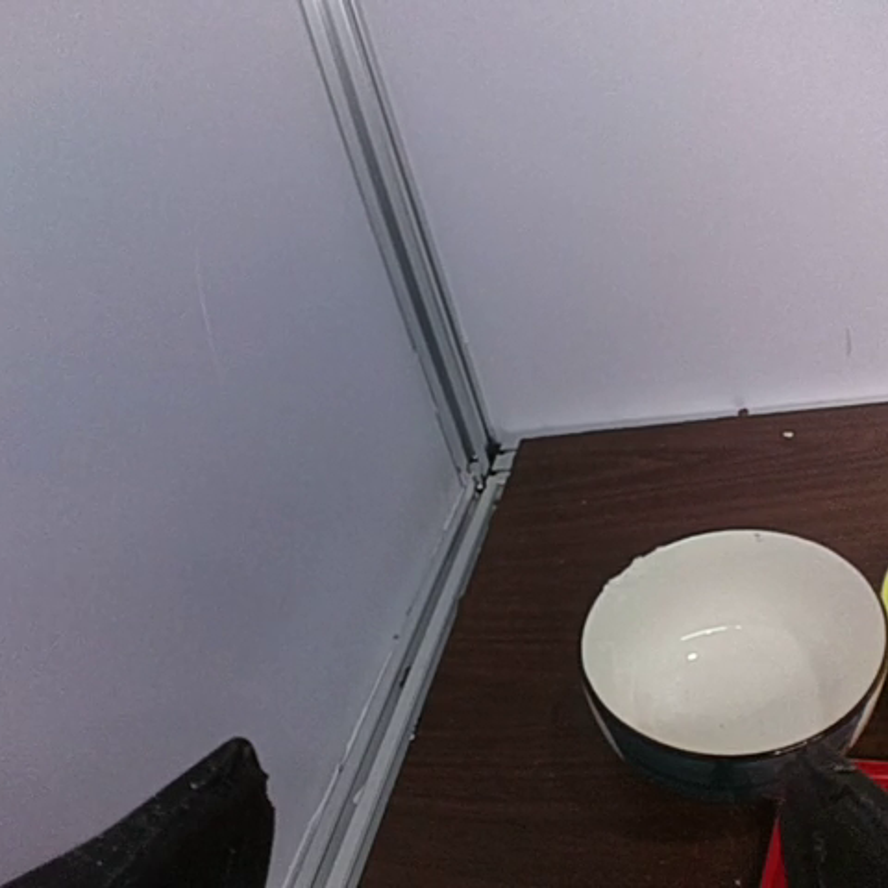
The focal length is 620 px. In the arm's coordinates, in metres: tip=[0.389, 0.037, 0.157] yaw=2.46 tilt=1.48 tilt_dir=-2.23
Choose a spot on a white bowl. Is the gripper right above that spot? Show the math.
White bowl: pixel (735, 655)
Going straight down, the gripper lands: below the image
Gap right in the image ≈ 0.063 m
Gap up in the image ≈ 0.121 m
Image right, in the arm's axes = (cos(yaw), sin(yaw)) = (cos(2.46), sin(2.46)) = (-0.777, 0.630)
Image up, in the arm's axes = (-sin(yaw), cos(yaw)) = (-0.630, -0.777)
Move = gap right × image right + gap up × image up = 0.063 × (-0.777, 0.630) + 0.121 × (-0.630, -0.777) = (-0.125, -0.054) m
Target = tip + move = (0.389, 0.037) + (-0.125, -0.054) = (0.264, -0.017) m
Length of the move = √((-0.125)² + (-0.054)²) = 0.136 m
Lined up (within 0.02 m)? 0.136 ≥ 0.02, so no
